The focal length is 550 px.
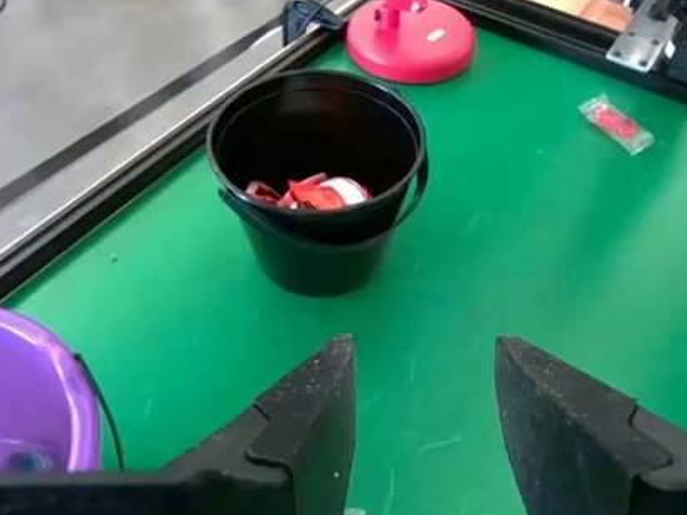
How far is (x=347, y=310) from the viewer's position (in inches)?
16.56

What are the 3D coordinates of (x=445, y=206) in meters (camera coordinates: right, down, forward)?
(0.093, -0.046, 0.489)

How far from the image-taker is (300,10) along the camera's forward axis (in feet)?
2.116

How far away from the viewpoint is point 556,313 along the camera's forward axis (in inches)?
16.45

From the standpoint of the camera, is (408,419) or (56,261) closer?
(408,419)

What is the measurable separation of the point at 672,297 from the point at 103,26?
7.847ft

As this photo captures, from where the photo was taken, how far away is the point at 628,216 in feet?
1.584

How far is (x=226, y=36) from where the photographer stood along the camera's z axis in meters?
2.225

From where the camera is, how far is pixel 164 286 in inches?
17.07

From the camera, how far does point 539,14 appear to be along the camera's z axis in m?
0.678

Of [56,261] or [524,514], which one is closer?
[524,514]

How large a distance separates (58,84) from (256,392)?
6.582ft

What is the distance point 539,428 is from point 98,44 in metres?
2.452

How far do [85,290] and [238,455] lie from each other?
1.357ft

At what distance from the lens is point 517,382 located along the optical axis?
3.52 inches

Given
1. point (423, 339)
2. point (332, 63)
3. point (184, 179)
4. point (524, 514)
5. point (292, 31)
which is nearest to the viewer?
point (524, 514)

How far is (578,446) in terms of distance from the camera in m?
0.069

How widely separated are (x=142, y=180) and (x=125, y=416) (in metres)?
0.216

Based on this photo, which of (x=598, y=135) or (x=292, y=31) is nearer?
(x=598, y=135)

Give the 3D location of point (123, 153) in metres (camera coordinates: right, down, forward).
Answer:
(-0.692, -0.328, 1.775)

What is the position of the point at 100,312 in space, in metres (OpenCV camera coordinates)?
(-0.181, 0.041, 0.419)

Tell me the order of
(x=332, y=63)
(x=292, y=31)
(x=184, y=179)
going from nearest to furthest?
(x=184, y=179)
(x=332, y=63)
(x=292, y=31)

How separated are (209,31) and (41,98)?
0.687 meters
